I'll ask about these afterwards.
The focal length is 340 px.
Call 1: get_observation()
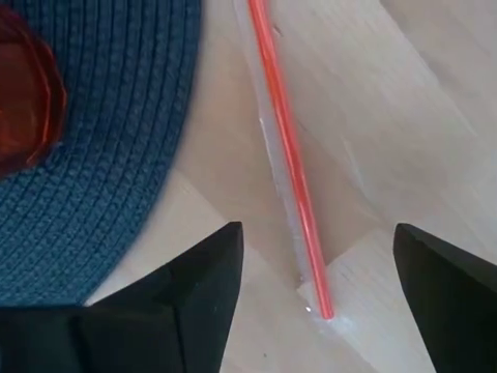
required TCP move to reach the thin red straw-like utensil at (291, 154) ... Left 0.011 m, up 0.018 m, forward 0.037 m
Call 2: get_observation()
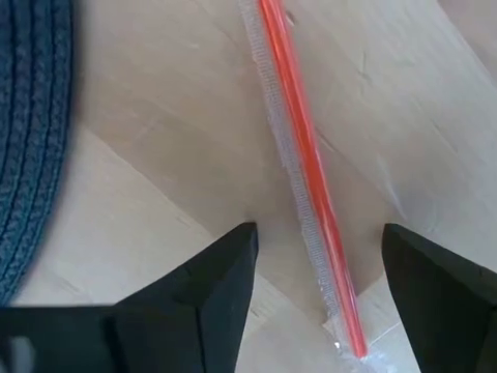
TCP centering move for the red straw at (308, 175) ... Left 0.005 m, up 0.019 m
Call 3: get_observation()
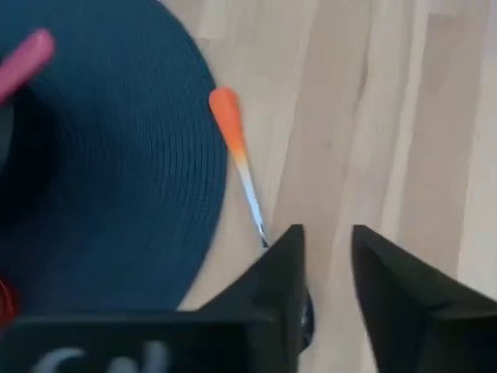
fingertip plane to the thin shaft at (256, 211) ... 0.120 m
